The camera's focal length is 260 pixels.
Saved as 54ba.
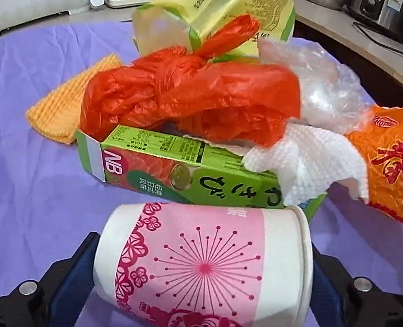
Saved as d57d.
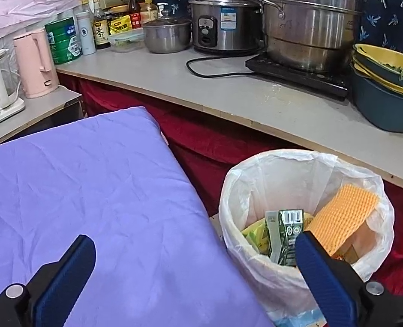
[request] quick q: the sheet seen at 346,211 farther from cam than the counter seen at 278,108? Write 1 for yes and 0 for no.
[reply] 0
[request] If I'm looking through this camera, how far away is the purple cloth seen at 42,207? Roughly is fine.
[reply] approximately 36 cm
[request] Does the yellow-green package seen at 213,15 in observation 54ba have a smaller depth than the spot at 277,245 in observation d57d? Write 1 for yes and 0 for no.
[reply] 1
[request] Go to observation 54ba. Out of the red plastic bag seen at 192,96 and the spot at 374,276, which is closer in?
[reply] the red plastic bag seen at 192,96
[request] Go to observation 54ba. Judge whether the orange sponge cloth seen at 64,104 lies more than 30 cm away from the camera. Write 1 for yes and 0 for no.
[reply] 0
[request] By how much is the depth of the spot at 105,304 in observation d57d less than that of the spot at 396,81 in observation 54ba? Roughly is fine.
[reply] 16 cm
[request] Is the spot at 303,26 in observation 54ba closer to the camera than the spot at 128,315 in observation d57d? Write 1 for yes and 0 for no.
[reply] 0
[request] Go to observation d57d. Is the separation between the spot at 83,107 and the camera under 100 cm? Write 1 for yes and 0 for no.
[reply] 1
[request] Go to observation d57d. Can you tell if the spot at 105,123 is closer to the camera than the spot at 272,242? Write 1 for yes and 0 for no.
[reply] 0
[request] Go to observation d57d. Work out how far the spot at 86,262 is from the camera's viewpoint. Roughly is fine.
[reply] approximately 10 cm
